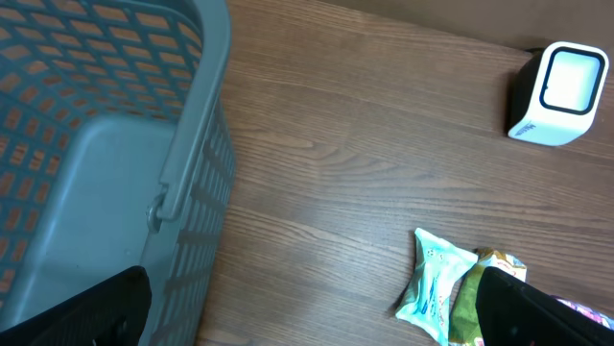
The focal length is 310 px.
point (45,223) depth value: 0.405 m.
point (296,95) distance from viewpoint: 0.493 m.
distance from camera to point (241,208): 0.448 m.
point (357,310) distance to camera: 0.417 m.
